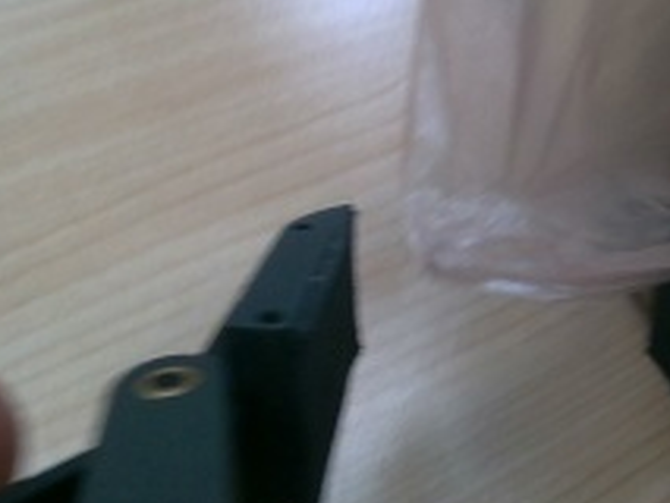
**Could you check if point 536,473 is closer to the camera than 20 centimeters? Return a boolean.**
True

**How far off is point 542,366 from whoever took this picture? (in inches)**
5.3 inches.

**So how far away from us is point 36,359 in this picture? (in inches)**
6.4 inches.

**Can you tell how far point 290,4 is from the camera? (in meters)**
0.205 meters.

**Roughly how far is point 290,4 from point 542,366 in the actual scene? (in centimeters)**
13.2 centimeters.

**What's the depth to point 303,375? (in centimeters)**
7.6 centimeters.

